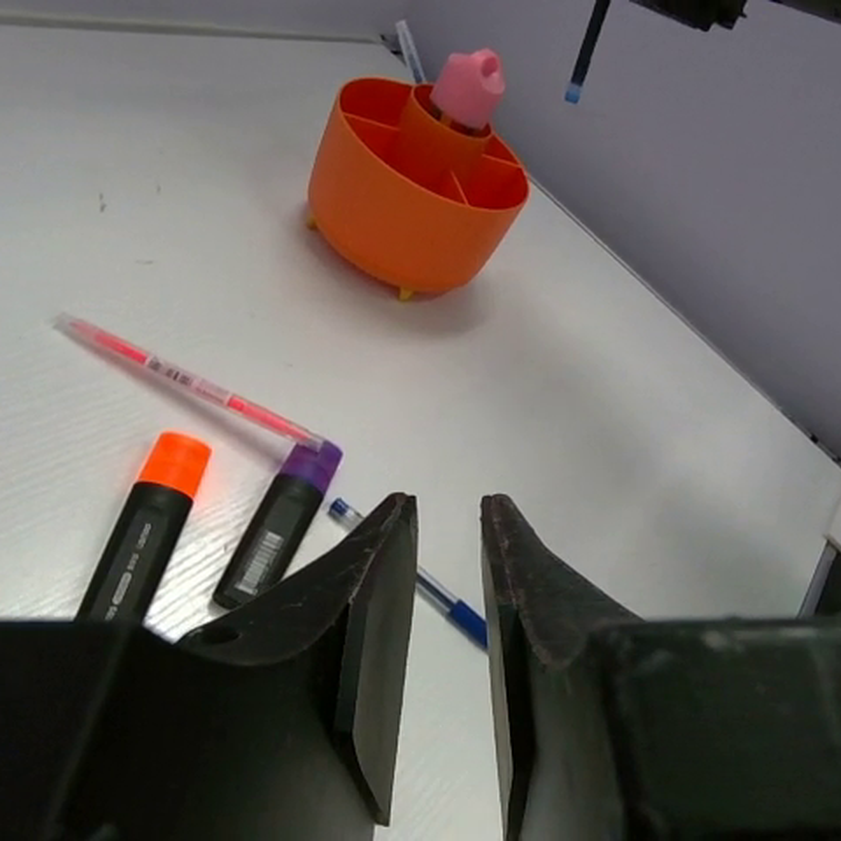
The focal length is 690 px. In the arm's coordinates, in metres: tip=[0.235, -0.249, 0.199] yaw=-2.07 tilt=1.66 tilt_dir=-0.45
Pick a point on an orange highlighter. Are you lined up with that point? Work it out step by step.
Orange highlighter: pixel (158, 507)
Where the gripper would land if lowered vertically: (250, 775)
Gap right in the image ≈ -0.068 m
Gap up in the image ≈ 0.097 m
Image right, in the arm's axes = (cos(yaw), sin(yaw)) = (cos(-2.07), sin(-2.07)) = (-0.479, -0.878)
Image up, in the arm's axes = (-sin(yaw), cos(yaw)) = (0.878, -0.479)
Move = gap right × image right + gap up × image up = -0.068 × (-0.479, -0.878) + 0.097 × (0.878, -0.479) = (0.118, 0.013) m
New position = tip + move = (0.235, -0.249) + (0.118, 0.013) = (0.353, -0.236) m
Length of the move = √(0.118² + 0.013²) = 0.119 m
Lined up (within 0.02 m)? 0.119 ≥ 0.02, so no
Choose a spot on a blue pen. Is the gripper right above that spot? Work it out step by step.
Blue pen: pixel (458, 612)
Where the gripper would land if lowered vertically: (250, 775)
Gap right in the image ≈ 0.087 m
Gap up in the image ≈ 0.092 m
Image right, in the arm's axes = (cos(yaw), sin(yaw)) = (cos(-2.07), sin(-2.07)) = (-0.479, -0.878)
Image up, in the arm's axes = (-sin(yaw), cos(yaw)) = (0.878, -0.479)
Move = gap right × image right + gap up × image up = 0.087 × (-0.479, -0.878) + 0.092 × (0.878, -0.479) = (0.039, -0.120) m
New position = tip + move = (0.235, -0.249) + (0.039, -0.120) = (0.274, -0.369) m
Length of the move = √(0.039² + (-0.120)²) = 0.126 m
Lined up (within 0.02 m)? 0.126 ≥ 0.02, so no
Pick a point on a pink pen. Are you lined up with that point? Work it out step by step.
Pink pen: pixel (76, 328)
Where the gripper would land if lowered vertically: (250, 775)
Gap right in the image ≈ -0.140 m
Gap up in the image ≈ 0.198 m
Image right, in the arm's axes = (cos(yaw), sin(yaw)) = (cos(-2.07), sin(-2.07)) = (-0.479, -0.878)
Image up, in the arm's axes = (-sin(yaw), cos(yaw)) = (0.878, -0.479)
Move = gap right × image right + gap up × image up = -0.140 × (-0.479, -0.878) + 0.198 × (0.878, -0.479) = (0.241, 0.028) m
New position = tip + move = (0.235, -0.249) + (0.241, 0.028) = (0.476, -0.221) m
Length of the move = √(0.241² + 0.028²) = 0.243 m
Lined up (within 0.02 m)? 0.243 ≥ 0.02, so no
